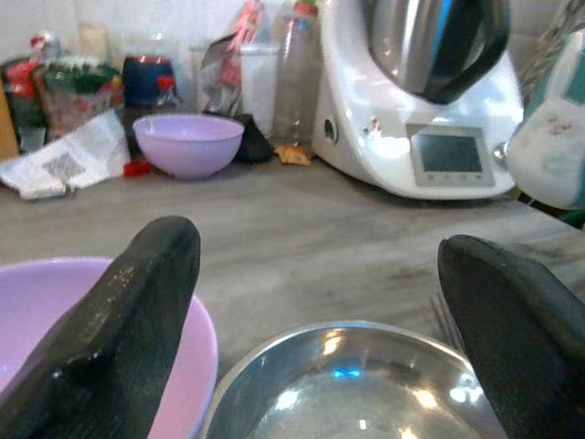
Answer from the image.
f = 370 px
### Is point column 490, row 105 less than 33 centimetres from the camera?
no

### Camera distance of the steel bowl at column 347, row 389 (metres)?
0.201

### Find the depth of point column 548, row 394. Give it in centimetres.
6.2

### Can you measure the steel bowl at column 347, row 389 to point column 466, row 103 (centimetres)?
46.2

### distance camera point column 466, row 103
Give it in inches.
20.6

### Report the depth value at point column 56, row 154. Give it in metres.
0.445

